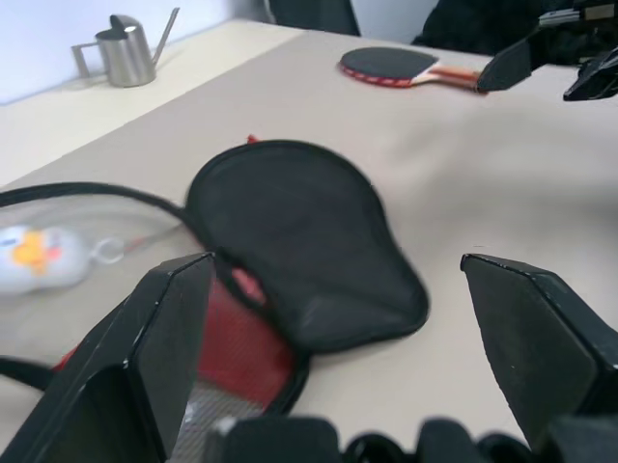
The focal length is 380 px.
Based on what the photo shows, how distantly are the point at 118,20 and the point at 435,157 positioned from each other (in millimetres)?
519

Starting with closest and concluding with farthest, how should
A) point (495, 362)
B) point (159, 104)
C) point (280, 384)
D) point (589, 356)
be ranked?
point (589, 356) < point (495, 362) < point (280, 384) < point (159, 104)

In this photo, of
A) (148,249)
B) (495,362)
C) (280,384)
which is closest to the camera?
(495,362)

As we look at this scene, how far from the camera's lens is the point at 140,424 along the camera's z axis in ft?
0.206

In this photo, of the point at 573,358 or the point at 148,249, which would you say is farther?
the point at 148,249

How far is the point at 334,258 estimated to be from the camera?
300 mm

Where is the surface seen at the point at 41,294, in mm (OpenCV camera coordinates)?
(-202, 47, 285)

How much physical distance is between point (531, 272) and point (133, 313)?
77 mm

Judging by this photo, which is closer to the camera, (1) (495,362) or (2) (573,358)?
(2) (573,358)

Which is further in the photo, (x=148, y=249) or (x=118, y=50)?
(x=118, y=50)

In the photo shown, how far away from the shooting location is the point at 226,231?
1.064 ft

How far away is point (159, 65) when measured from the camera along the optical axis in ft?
2.234

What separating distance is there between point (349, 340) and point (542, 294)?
0.600 feet

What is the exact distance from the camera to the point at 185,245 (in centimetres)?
32.5

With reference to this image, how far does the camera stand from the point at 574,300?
69 millimetres

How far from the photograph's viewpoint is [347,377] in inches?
9.30

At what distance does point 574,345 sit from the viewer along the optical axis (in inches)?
2.47

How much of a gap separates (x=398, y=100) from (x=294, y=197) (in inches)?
10.97

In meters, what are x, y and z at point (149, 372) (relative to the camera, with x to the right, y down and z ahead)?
(-0.026, 0.023, 0.063)

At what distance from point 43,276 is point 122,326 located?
27.0cm

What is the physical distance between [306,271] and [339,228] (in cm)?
5.5

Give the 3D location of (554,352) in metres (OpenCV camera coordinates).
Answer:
(0.044, 0.022, 0.067)

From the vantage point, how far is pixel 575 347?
2.46 inches
